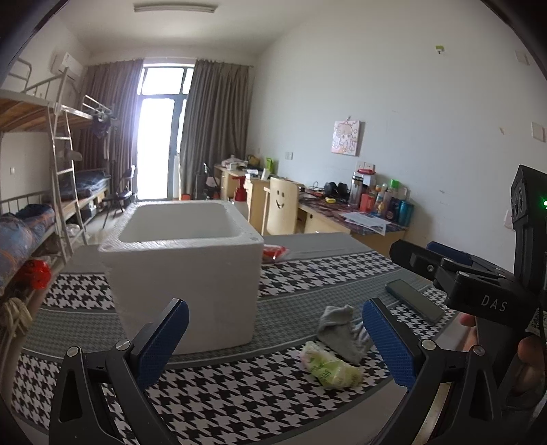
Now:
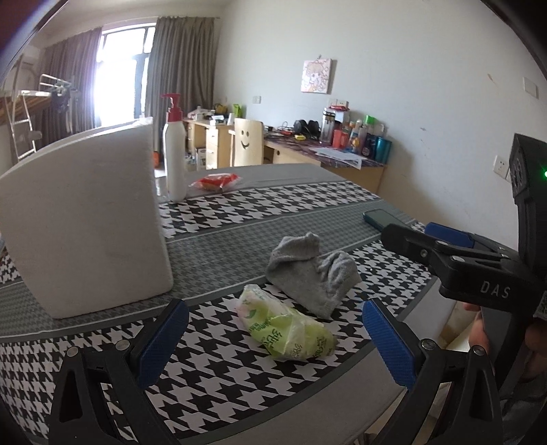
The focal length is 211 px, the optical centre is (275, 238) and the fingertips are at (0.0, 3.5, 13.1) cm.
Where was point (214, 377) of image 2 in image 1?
[286, 399]
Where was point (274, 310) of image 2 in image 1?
[325, 358]
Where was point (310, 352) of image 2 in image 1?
[347, 383]
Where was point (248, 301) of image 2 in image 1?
[309, 352]
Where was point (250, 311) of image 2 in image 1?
[310, 358]
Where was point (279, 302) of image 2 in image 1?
[328, 353]
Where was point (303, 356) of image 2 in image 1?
[343, 386]
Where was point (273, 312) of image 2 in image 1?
[325, 359]
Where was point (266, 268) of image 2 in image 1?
[316, 330]
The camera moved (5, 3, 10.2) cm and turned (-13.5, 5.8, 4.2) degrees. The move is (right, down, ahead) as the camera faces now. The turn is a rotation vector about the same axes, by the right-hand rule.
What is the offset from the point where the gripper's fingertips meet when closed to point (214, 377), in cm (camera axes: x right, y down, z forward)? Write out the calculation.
In image 1: (286, 399)
Lens distortion: too large to triangulate
Depth by eye ≈ 13.3 cm
Right of the camera ≈ -4.7 cm
Down from the camera ≈ 10.7 cm
From the fingertips = (right, down, depth) − fingertips = (-4.7, 10.7, 13.3) − (0.0, 3.5, 13.1) = (-4.7, 7.2, 0.2) cm
Is that point where the fingertips would close? no
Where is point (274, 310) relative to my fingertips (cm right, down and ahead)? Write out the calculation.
In image 1: (325, 358)
Lens distortion: too large to triangulate
Depth by eye ≈ 16.8 cm
Right of the camera ≈ -0.1 cm
Down from the camera ≈ 6.0 cm
From the fingertips = (right, down, depth) − fingertips = (-0.1, 6.0, 16.8) − (0.0, 3.5, 13.1) = (-0.1, 2.5, 3.7) cm
Is that point where the fingertips would close? no
